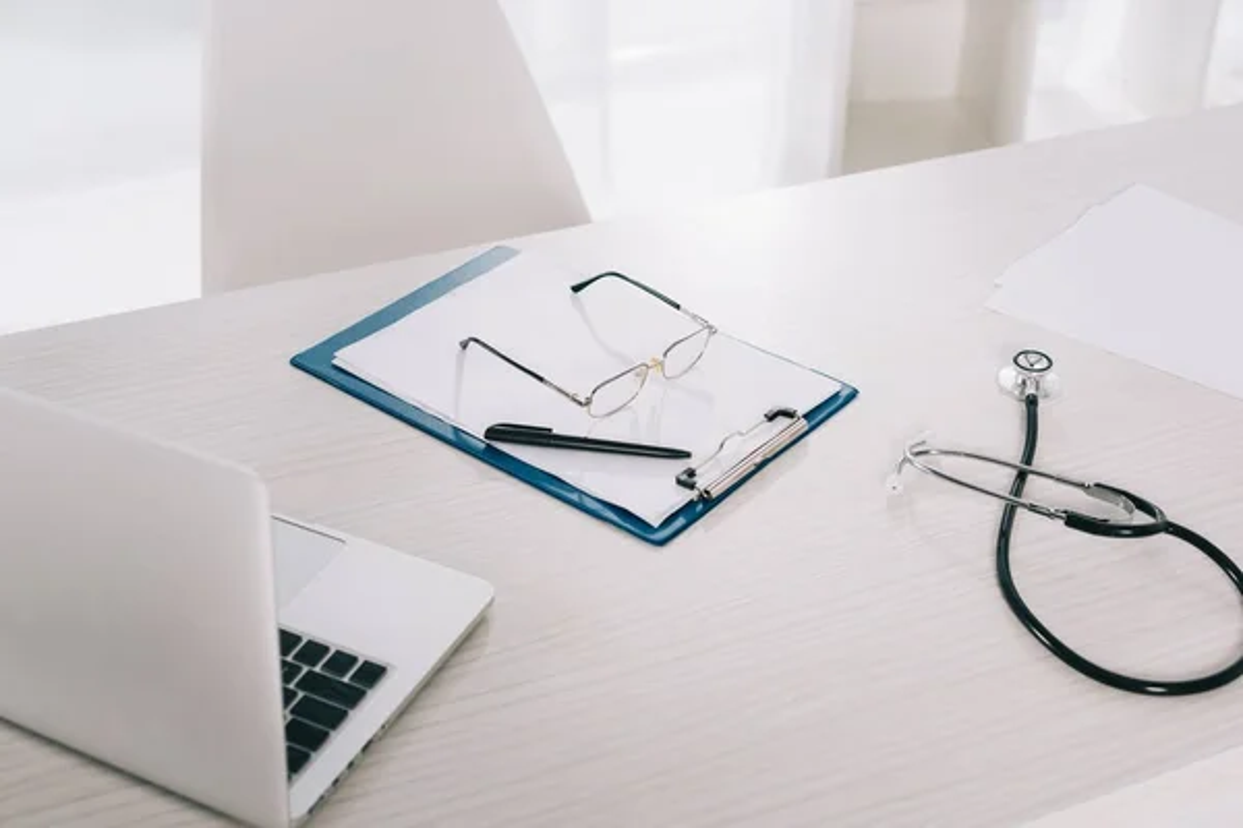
Measured along its longest side, the larger of the eyeglasses and the black pen is the eyeglasses.
The object referred to as the white paper on clipboard at [581, 365] is roughly 0.33 m long.
The Euclidean distance from the white paper on clipboard at [581, 365] to the blue clipboard at [485, 450] measures 0.11 m.
